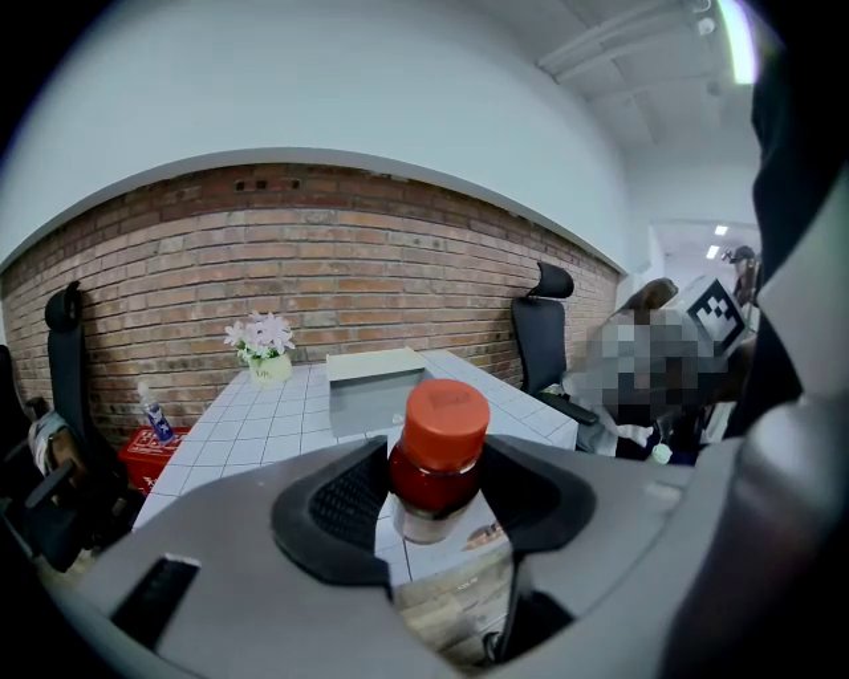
Operator: What width must the gripper clear to close on the red cap at [446, 423]?
Robot: My estimate is 26 mm.
Operator: Please give distance of the red cap at [446, 423] from the bottle at [434, 456].
Robot: Around 14 mm.
